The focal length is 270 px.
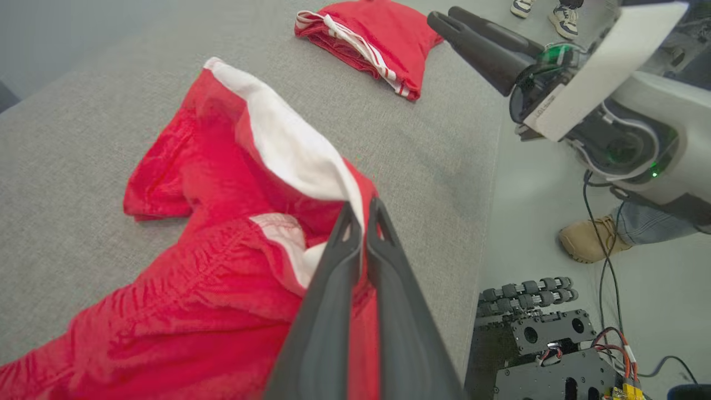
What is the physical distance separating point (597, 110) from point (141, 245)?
315mm

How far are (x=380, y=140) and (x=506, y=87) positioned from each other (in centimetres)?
13.6

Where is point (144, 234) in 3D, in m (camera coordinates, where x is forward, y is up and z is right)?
(0.192, -0.032, -0.155)

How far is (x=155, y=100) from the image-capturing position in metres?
0.260

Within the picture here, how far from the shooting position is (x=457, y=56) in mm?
426

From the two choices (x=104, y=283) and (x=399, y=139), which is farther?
(x=399, y=139)

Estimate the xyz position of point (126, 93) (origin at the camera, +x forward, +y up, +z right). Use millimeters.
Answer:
(260, 98, -229)

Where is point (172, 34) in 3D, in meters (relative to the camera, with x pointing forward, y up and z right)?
(0.325, 0.195, -0.228)

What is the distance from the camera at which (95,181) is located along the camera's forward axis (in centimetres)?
20.5

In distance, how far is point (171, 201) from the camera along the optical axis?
0.662 feet

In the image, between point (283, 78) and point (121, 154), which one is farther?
point (283, 78)

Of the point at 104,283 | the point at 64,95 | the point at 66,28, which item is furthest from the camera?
the point at 66,28

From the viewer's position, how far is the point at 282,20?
1.242 ft

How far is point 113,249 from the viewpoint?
0.600ft

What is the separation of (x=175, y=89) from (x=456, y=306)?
0.347 metres

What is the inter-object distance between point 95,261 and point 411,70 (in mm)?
360

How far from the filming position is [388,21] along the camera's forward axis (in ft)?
1.245

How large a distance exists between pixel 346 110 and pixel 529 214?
666mm

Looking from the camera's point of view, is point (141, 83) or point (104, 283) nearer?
point (104, 283)

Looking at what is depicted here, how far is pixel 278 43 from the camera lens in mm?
345

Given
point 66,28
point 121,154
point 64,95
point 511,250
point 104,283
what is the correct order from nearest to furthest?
point 104,283
point 121,154
point 64,95
point 66,28
point 511,250

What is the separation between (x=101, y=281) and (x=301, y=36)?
33.6 cm

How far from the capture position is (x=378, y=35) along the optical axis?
352mm
